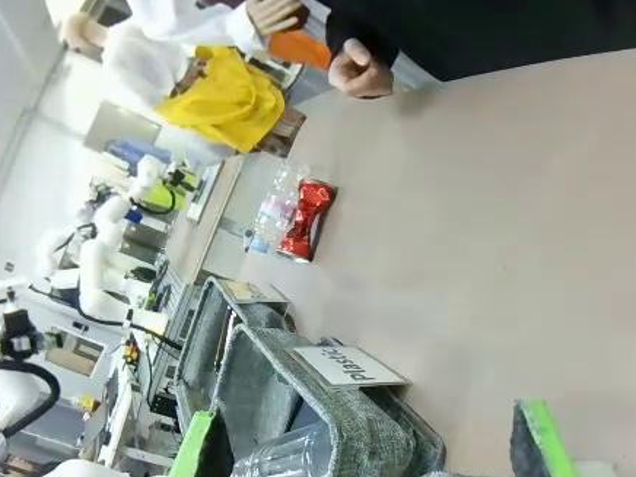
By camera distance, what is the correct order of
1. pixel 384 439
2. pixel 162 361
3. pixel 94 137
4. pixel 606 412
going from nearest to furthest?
pixel 606 412 < pixel 384 439 < pixel 162 361 < pixel 94 137

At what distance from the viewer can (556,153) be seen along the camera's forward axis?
0.409 m

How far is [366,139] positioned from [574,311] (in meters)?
0.489

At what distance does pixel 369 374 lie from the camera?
0.477m

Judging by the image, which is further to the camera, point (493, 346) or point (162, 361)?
point (162, 361)

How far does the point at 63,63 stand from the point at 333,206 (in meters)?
5.588

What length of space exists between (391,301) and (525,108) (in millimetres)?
240

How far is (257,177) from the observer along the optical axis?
7.759 ft

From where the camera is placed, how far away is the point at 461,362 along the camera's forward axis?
16.49 inches

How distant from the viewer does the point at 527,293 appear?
1.257 ft

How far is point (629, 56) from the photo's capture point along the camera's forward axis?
0.368 m

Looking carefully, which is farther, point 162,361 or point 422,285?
point 162,361

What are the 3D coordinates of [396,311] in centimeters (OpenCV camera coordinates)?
(8.0, 7.4, 53.5)

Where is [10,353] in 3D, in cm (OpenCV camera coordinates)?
(-56.8, 19.9, 84.6)

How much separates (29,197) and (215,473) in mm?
5895

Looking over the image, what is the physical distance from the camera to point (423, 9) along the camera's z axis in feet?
1.685

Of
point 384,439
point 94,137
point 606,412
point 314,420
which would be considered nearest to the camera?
point 606,412

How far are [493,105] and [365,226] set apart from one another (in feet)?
0.747

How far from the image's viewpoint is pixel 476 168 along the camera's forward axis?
50.5 cm

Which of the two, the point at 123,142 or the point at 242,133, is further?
the point at 123,142

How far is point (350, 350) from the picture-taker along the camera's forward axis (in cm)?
54.5

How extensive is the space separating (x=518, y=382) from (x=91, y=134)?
5.837 metres

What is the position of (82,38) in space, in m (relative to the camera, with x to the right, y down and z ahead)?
(-1.089, -0.928, 2.166)
